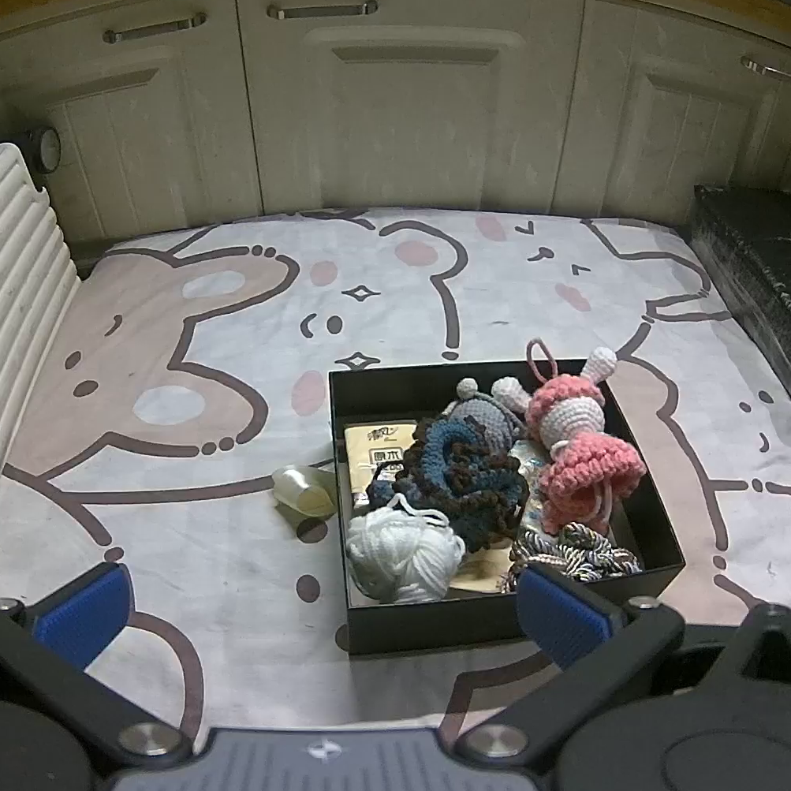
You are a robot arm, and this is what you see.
After turning this image a quarter turn clockwise, is the pink crochet doll above or below the yellow packet @ (373, 460)? Answer: below
In a list sorted by increasing x-coordinate, would an object exactly at the image centre come before or after the pink crochet doll? Answer: before
